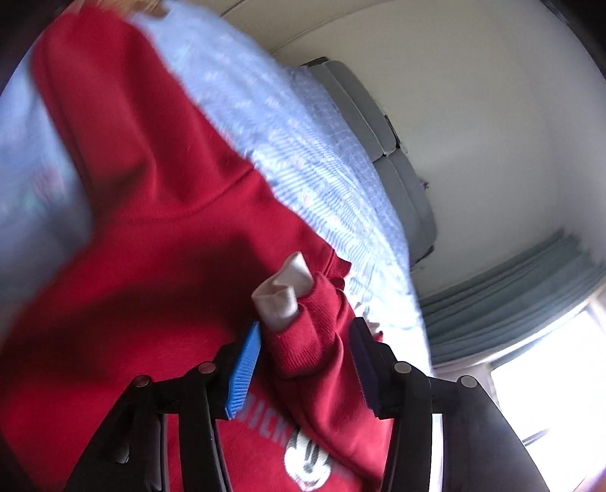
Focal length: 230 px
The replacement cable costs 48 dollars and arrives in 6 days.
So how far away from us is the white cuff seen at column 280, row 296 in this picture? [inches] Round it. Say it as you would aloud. Five inches
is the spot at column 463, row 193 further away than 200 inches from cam No
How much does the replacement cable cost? 48 dollars
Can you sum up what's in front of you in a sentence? My black gripper is over a red sweatshirt with a cartoon print, lying on light blue patterned bedding, with a grey headboard-like cushion, a pale wall and a bright curtained window beyond.
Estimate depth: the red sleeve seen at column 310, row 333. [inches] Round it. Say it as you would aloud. Five inches
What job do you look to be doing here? Probably folding or arranging clothing
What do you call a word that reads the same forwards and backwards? A palindrome
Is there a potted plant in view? No, I don't see one.
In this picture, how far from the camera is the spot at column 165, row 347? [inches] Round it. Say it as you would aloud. Four inches
